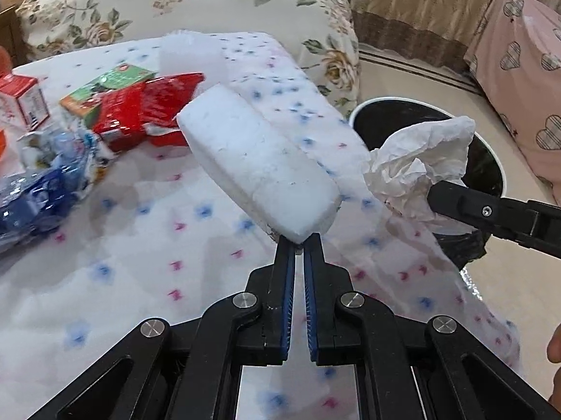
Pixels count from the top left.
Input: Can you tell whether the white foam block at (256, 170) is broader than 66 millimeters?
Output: no
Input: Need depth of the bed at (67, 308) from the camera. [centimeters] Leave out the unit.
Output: 11.2
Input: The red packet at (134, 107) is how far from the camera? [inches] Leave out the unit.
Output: 7.0
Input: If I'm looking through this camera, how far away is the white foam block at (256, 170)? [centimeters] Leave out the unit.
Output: 11.1
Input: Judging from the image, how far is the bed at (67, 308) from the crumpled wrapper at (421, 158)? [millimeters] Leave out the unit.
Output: 210
